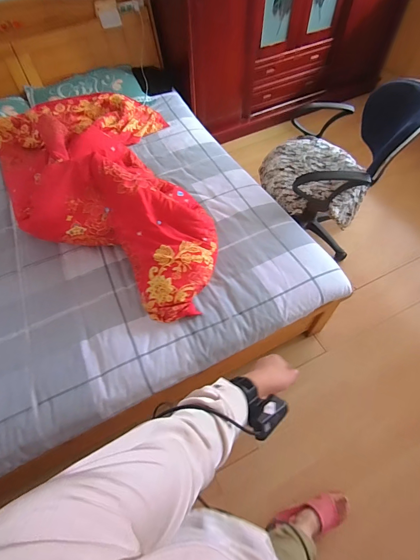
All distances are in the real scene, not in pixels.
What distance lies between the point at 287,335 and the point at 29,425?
1026 millimetres

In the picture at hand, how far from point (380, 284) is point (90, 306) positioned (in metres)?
1.41

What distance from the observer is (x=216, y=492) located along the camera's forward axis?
1.28 metres

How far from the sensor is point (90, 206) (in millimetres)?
1157

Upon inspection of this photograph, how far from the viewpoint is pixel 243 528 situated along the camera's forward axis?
0.51 metres

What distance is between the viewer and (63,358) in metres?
0.99

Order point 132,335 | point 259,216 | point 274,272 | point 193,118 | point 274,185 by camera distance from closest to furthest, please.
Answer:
point 132,335 < point 274,272 < point 259,216 < point 274,185 < point 193,118

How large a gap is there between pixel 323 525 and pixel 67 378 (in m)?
0.97

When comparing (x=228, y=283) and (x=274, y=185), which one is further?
(x=274, y=185)

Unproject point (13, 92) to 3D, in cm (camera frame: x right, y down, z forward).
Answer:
(-126.6, -122.0, 182.2)

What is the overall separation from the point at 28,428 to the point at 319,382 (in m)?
1.13

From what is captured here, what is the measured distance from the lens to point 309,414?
54.66 inches

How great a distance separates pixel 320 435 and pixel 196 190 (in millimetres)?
1162

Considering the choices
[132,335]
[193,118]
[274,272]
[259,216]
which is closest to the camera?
[132,335]

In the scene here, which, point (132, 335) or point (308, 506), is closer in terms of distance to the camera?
point (132, 335)

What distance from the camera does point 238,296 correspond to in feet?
3.63

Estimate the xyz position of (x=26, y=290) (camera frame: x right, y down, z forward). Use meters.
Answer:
(-0.689, 0.030, 1.130)

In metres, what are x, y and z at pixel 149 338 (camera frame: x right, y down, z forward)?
(-0.205, 0.185, 1.041)

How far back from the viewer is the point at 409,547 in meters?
1.21

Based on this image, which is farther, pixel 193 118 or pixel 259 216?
pixel 193 118

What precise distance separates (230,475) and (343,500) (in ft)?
1.33

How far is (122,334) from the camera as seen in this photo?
3.448 feet

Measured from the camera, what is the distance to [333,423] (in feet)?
4.54
